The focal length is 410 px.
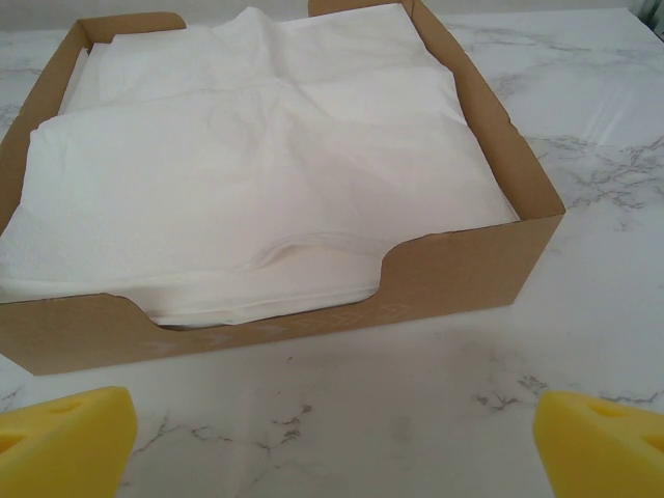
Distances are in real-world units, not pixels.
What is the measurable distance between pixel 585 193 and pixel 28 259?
10.14 inches

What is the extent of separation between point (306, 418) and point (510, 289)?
95 millimetres

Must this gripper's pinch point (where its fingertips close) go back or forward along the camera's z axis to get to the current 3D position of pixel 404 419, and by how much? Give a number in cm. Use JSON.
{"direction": "forward", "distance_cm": 5.7}

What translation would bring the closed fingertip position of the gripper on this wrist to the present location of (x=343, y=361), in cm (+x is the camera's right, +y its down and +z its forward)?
(0.4, 0.9, 7.2)

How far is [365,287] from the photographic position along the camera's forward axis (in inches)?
5.92

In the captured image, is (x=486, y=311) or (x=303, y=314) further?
(x=486, y=311)

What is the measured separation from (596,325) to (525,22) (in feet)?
0.963

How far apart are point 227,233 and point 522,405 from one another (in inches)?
5.04

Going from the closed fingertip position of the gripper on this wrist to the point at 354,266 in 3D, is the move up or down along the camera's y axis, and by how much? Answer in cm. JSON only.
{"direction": "up", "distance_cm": 3.0}

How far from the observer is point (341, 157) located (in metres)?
0.178

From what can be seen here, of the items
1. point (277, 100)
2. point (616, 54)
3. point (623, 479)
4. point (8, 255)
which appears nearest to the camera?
point (623, 479)

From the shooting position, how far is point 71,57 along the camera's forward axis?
0.232 meters

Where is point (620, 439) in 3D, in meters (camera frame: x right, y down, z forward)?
(0.048, 0.031, 0.067)

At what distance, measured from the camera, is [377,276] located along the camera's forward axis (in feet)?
0.491

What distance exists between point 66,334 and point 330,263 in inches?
3.82

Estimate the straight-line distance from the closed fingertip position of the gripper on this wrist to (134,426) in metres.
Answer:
0.047

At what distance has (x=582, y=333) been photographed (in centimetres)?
16.9

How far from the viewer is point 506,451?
0.142 meters

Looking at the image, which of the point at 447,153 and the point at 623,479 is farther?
the point at 447,153

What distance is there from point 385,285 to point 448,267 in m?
0.024

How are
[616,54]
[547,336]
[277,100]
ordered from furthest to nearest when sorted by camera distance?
[616,54], [277,100], [547,336]

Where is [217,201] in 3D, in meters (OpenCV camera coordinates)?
(-0.046, -0.020, 0.163)

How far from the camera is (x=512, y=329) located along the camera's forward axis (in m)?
0.171

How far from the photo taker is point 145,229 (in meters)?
0.154

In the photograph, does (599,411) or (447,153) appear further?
(447,153)

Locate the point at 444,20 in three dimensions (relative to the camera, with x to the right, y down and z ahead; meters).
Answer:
(0.098, -0.203, 0.355)

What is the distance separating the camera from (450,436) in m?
0.146
